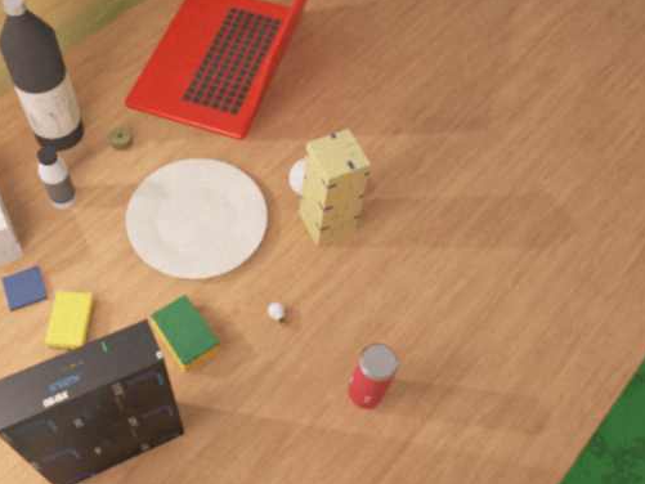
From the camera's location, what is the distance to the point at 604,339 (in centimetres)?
117.9

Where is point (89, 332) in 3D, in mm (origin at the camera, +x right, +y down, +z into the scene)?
(-360, 141, 1104)

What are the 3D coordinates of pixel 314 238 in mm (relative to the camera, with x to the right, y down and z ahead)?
(-13, -6, 1212)

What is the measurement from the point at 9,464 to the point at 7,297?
0.838 feet

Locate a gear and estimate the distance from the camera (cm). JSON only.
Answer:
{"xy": [121, 139], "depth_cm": 126.4}

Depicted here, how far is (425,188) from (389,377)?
42.8 centimetres

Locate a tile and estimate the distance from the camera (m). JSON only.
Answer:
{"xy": [25, 288], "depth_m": 1.120}

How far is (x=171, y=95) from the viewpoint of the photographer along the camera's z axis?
1.334 meters

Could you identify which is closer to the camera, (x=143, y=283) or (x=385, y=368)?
(x=385, y=368)

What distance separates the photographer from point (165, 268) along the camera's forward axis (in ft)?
3.782

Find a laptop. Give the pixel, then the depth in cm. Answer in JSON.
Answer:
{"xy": [219, 57], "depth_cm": 139.0}

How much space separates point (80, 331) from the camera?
1077 mm

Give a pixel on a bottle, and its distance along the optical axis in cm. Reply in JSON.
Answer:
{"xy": [56, 178], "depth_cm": 113.3}

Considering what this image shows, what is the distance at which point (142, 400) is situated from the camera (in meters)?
0.852

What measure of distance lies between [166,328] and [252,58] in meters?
0.590

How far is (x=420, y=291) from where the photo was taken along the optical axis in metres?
1.191

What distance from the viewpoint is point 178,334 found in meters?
1.075

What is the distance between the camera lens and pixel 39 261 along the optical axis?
1155 millimetres

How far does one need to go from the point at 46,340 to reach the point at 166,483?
0.277 metres
